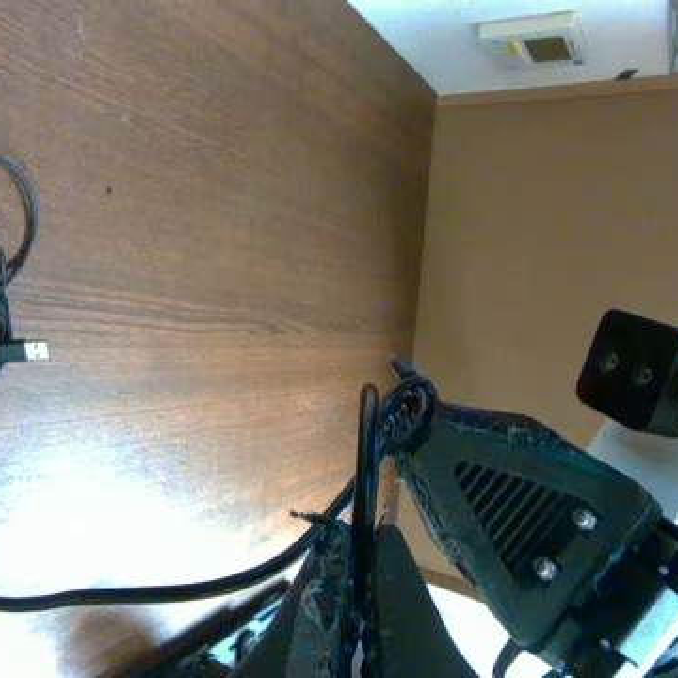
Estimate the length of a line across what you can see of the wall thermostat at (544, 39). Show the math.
True size ≈ 13.0 cm
Edge pixels: (481, 42), (581, 38)
Size in pixels = √((581 − 481)² + (42 − 38)²) = 100 px
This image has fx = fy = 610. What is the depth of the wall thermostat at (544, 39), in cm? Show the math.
Distance = focal length × true size ÷ size in pixels = 610 × 13.0 ÷ 100 = 79.3 cm
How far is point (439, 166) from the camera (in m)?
1.061
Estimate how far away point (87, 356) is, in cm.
47.6
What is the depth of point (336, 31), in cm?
74.6
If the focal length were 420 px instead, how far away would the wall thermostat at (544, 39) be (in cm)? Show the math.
Distance = focal length × true size ÷ size in pixels = 420 × 13.0 ÷ 100 = 54.6 cm
